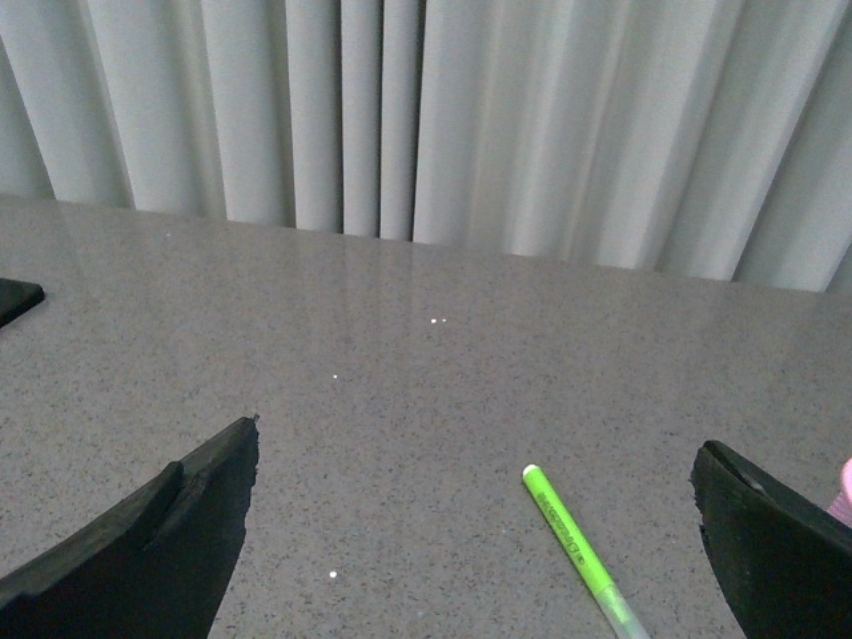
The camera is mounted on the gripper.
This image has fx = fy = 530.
tool tip to the green marker, distance please -> Roughly 10.5 inches
